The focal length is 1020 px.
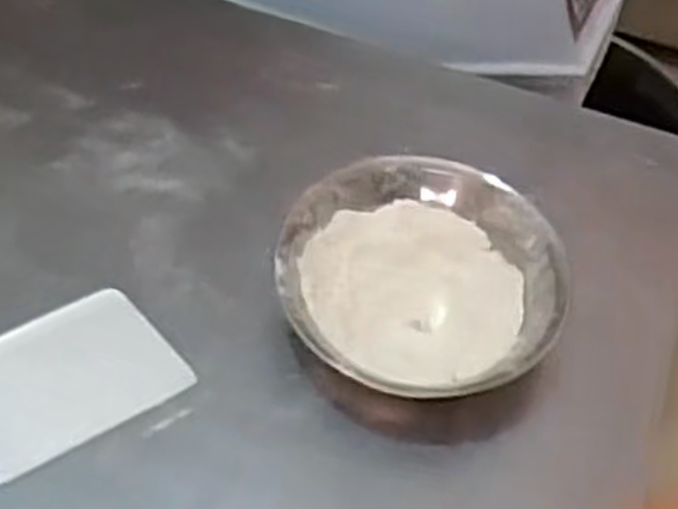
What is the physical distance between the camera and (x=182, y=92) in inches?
32.66

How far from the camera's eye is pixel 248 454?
63.4cm

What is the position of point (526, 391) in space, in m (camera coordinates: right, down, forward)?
(0.120, 0.087, 0.652)

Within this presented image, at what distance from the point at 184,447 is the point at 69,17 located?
42.8 centimetres

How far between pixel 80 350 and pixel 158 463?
9.4cm

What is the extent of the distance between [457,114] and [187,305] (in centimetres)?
27.6

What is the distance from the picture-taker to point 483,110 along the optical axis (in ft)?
2.685

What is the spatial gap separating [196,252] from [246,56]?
20.6 centimetres

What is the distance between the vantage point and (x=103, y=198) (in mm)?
753

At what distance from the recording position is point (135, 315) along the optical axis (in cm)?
68.5

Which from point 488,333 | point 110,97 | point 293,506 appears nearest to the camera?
point 293,506

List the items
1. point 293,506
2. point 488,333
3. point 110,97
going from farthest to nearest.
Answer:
point 110,97, point 488,333, point 293,506

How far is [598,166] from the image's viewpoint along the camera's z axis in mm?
808

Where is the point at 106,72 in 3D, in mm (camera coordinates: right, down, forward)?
(-192, -150, 835)

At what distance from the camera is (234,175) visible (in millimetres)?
782

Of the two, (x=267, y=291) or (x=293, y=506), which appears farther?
(x=267, y=291)

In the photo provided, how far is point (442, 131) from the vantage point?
817mm

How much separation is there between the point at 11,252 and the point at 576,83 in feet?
1.872

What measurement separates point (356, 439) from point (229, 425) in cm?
8.0

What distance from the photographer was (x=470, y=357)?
67.4cm

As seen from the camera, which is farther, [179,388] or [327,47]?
[327,47]

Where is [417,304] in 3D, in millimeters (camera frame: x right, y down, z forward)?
(54, 34, 702)

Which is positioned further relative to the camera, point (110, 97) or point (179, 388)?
point (110, 97)
